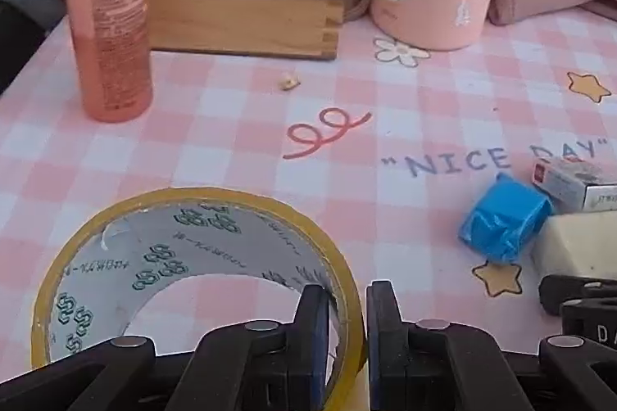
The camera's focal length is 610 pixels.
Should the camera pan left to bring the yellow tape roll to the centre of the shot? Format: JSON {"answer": "yes"}
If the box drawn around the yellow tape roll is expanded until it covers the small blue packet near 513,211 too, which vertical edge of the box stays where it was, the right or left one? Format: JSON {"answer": "left"}
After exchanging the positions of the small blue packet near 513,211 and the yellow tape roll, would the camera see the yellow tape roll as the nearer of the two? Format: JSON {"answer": "no"}
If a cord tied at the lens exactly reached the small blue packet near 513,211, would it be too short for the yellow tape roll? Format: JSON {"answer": "no"}
